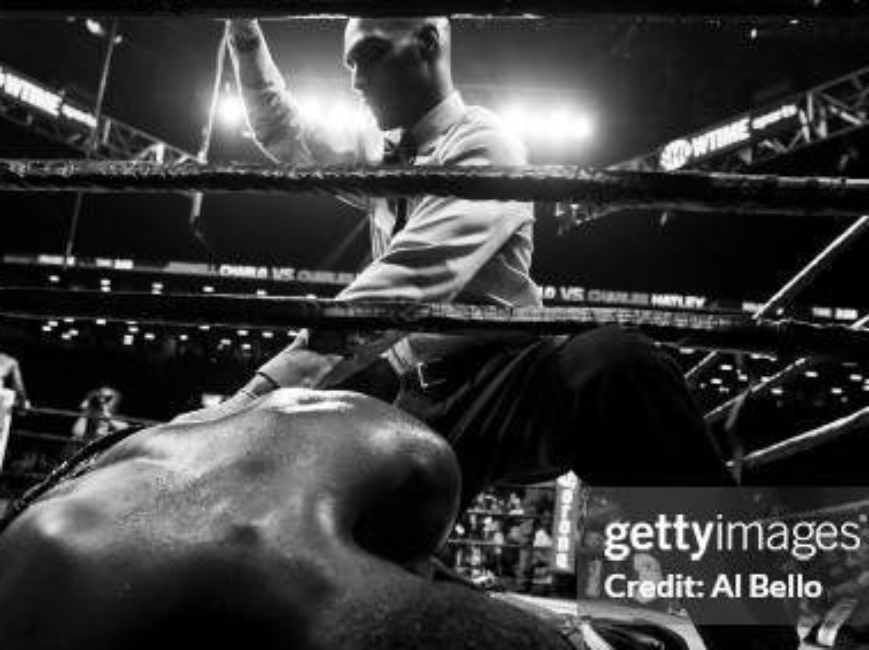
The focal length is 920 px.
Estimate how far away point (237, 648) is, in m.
0.71
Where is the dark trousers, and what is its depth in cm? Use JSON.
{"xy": [596, 439], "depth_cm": 128.1}
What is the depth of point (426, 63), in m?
1.56
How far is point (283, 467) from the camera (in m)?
0.79
